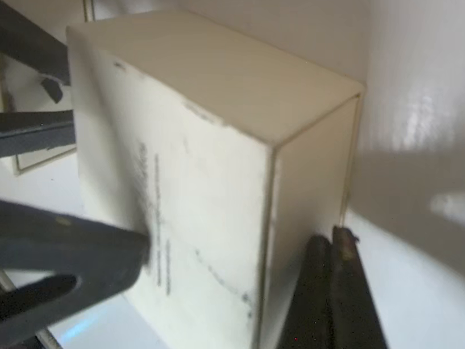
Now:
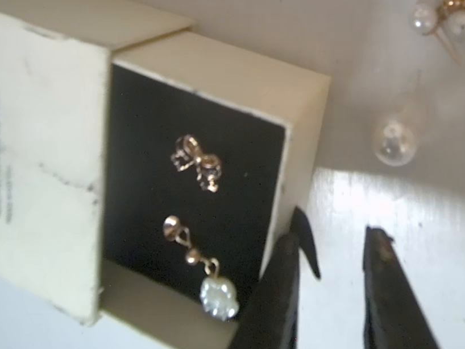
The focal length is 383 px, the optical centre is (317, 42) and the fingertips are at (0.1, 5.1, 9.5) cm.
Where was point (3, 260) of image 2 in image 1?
[165, 326]
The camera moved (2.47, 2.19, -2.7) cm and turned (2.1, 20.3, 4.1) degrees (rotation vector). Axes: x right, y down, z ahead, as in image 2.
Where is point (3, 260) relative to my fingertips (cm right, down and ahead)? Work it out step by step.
Match in image 1: (165, 326)
Lens distortion: small
With the camera's turn undone = (165, 326) rotated by (-2.1, -20.3, -4.1) degrees = (-6, 440)
Disparity in y = 440 − 260 = 180 px
Pixels from centre = 440 − 42 = 398 px
Depth = (focal length × move down − pixels from centre × move ahead) / disparity = (383 × 2.19 − 398 × (-2.7)) / 180 = (838.77 − (-1074.6)) / 180 = 1913.37 / 180 = 10.6 cm
Right of the camera ≈ -8.7 cm
Down from the camera ≈ 5.6 cm
Offset = (right, down, depth) − fingertips = (-8.7, 5.6, 10.6) − (0.1, 5.1, 9.5) = (-8.8, 0.5, 1.1) cm
Would closing now pinch that exact spot? no
